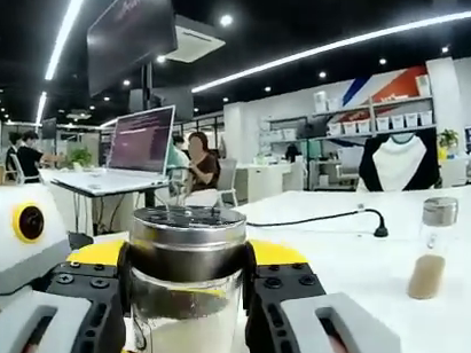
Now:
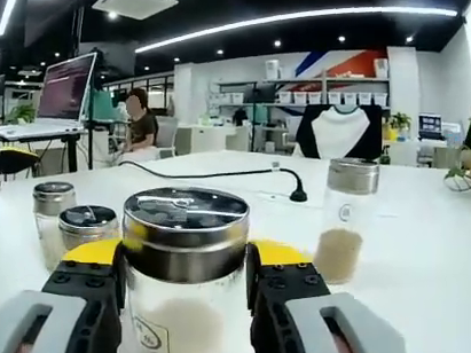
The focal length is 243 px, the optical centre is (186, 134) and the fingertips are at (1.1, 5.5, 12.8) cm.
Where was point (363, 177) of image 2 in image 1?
[448, 212]
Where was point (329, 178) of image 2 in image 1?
[423, 217]
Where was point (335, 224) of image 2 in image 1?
[424, 252]
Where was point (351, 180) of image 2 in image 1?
[439, 216]
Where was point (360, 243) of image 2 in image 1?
[443, 264]
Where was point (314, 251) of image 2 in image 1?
[408, 276]
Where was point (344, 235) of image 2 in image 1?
[433, 259]
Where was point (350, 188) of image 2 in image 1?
[438, 223]
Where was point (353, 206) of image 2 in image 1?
[438, 236]
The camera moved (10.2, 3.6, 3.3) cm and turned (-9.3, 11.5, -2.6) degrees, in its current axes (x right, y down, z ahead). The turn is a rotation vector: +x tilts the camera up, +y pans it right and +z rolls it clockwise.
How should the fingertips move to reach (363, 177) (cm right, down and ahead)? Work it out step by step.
Same point in image 1: (448, 212)
Lens distortion: too large to triangulate
Estimated depth ≈ 16.8 cm
Right of the camera ≈ 15.5 cm
Down from the camera ≈ 3.7 cm
From the fingertips = (right, down, depth) - fingertips = (15.5, 3.7, 16.8) - (1.1, 5.5, 12.8) = (14.4, -1.8, 4.0) cm
Would the fingertips close on that exact spot? no
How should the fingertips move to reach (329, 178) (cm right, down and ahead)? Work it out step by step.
Same point in image 1: (423, 217)
Lens distortion: too large to triangulate
Estimated depth ≈ 19.9 cm
Right of the camera ≈ 13.6 cm
Down from the camera ≈ 4.2 cm
From the fingertips = (right, down, depth) - fingertips = (13.6, 4.2, 19.9) - (1.1, 5.5, 12.8) = (12.5, -1.3, 7.1) cm
Would the fingertips close on that exact spot? no
